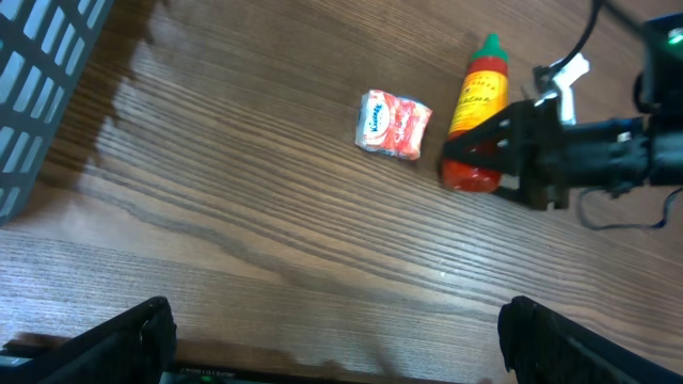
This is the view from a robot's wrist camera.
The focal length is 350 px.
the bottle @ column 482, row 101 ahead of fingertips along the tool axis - 28 cm.
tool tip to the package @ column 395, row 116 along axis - 26 cm.
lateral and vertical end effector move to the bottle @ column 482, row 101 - Right by 14 cm, up by 0 cm.
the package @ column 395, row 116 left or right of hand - Right.
